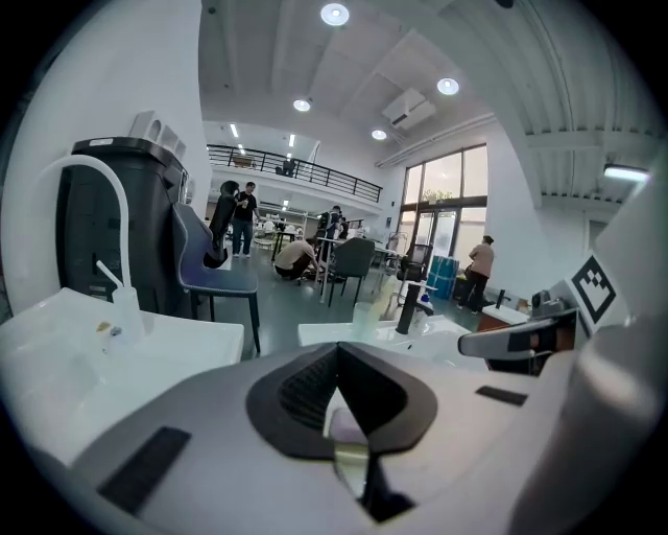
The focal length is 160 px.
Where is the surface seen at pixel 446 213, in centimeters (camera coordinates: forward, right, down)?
(379.1, 316.8, -144.3)

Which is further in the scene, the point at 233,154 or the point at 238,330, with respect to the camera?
the point at 233,154

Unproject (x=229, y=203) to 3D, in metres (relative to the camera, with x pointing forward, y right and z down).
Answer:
(1.186, -0.924, -0.541)

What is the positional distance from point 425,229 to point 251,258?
483.9 centimetres

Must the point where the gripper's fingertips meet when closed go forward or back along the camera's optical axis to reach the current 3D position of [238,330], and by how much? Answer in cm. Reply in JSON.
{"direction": "forward", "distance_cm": 20.3}

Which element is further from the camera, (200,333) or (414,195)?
(414,195)

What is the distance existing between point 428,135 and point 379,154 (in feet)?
6.976

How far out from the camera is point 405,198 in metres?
5.207

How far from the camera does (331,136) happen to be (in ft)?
14.654

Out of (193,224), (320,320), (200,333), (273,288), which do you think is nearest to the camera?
(200,333)

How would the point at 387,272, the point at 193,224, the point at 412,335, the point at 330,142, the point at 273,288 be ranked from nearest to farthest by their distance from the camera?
the point at 412,335
the point at 193,224
the point at 273,288
the point at 387,272
the point at 330,142

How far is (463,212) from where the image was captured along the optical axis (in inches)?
130.52

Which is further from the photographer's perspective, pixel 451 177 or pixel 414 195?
pixel 414 195

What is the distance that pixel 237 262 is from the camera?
260.5cm

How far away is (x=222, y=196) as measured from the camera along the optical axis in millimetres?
1070

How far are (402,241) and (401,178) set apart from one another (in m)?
2.437

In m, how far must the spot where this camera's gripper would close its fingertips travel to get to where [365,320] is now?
0.319

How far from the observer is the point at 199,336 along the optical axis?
0.256 meters

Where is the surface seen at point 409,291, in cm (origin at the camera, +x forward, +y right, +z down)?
(47.4, 24.3, 8.5)

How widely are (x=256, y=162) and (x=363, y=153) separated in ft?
12.371

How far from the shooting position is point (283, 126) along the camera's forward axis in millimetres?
3893

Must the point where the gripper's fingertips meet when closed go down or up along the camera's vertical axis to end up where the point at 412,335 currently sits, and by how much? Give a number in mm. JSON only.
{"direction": "down", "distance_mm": 190}

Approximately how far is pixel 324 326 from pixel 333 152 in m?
5.946

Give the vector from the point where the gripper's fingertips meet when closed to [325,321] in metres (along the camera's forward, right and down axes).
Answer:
(1.252, -0.089, 0.456)

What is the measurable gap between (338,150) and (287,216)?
9.620ft

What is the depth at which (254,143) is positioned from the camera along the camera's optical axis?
13.218ft

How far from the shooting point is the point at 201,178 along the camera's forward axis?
2.333m
